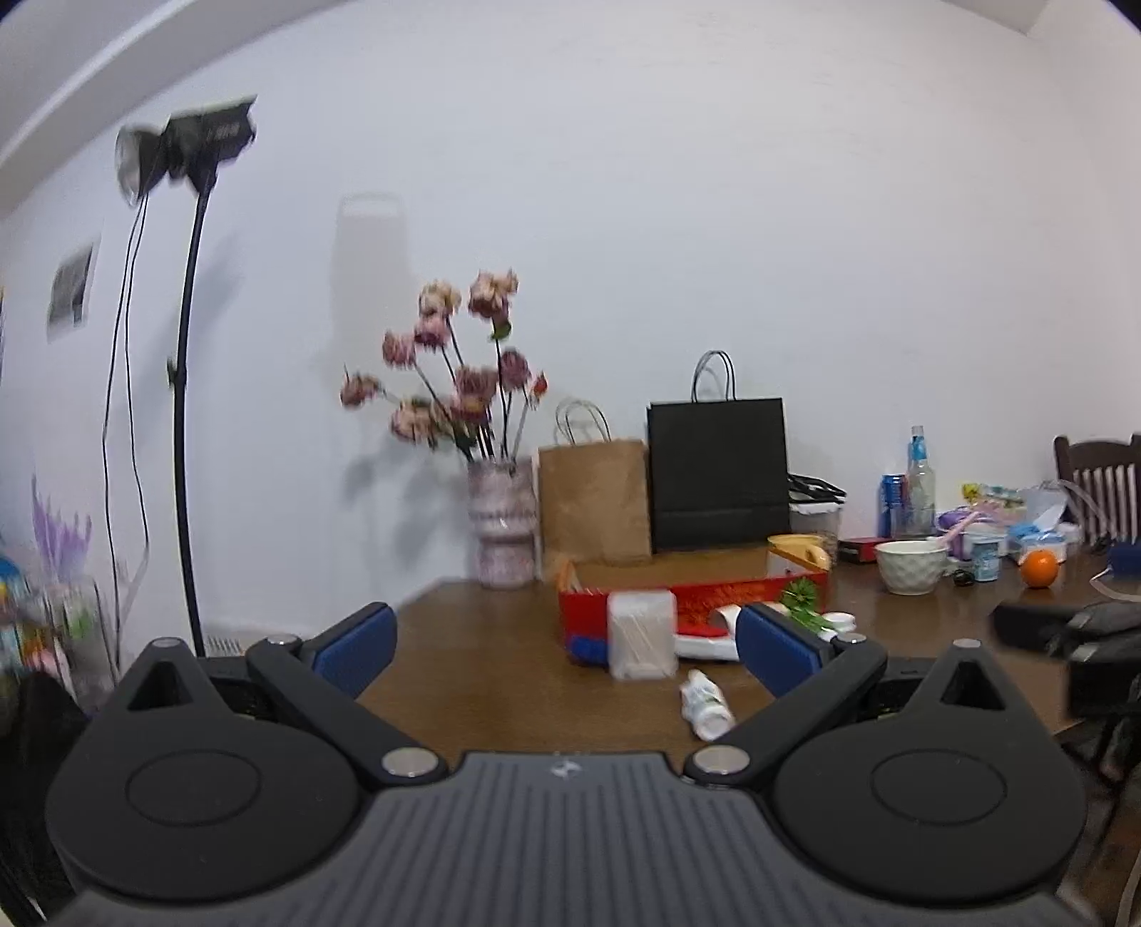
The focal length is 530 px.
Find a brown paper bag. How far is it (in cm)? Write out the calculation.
Position in the image: (592, 487)
Opposite edges: (540, 501), (646, 495)
Size in pixels = sqrt((646 - 540)^2 + (501 - 495)^2) = 106 px
Actual size ≈ 20.8 cm
Distance from the camera = focal length * actual size / size in pixels = 530 * 20.8 / 106 = 104.0 cm
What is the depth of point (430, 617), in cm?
77.0
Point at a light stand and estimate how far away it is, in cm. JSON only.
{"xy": [196, 142], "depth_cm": 72.1}
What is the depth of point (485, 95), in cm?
108.5
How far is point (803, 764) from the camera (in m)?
0.056
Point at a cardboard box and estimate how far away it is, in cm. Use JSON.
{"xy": [727, 587], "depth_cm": 59.3}
